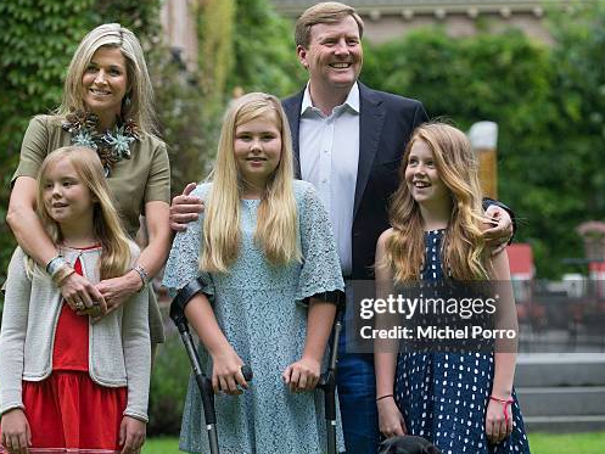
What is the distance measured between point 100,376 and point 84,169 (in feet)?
2.21

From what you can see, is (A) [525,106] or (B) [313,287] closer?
(B) [313,287]

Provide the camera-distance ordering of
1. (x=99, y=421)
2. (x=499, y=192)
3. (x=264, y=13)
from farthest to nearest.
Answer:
(x=499, y=192), (x=264, y=13), (x=99, y=421)

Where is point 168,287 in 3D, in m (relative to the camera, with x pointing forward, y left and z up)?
(4.41, 0.43, -0.20)

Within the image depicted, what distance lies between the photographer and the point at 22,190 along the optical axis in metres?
4.55

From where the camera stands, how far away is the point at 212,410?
4270 millimetres

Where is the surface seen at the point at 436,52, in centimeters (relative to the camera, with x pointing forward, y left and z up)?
(2823, -276, 358)

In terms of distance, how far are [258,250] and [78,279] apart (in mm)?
579

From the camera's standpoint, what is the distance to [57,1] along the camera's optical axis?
33.9 ft

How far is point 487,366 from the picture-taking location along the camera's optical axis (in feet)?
15.2

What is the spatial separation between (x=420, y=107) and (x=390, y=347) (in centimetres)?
94

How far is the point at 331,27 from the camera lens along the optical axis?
15.8ft

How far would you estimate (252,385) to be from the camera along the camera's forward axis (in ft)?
14.3

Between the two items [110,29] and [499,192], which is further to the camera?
[499,192]

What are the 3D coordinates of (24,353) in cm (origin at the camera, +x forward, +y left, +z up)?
(431, 88, -40)

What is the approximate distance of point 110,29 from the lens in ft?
15.3

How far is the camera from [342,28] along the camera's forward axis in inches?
189

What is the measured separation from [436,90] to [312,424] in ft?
78.8

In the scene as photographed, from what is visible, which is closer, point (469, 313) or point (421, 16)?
point (469, 313)

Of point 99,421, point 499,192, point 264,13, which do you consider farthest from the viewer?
point 499,192

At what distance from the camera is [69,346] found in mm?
4318

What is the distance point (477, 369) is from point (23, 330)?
1.51 m

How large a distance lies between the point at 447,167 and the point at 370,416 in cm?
90
